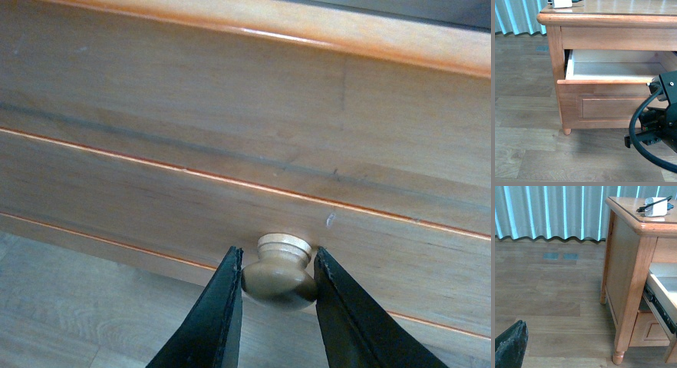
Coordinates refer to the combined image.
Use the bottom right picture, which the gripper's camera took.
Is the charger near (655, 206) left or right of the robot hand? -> My answer: right.
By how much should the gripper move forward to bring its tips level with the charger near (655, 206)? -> 34.7 cm from the fingertips.
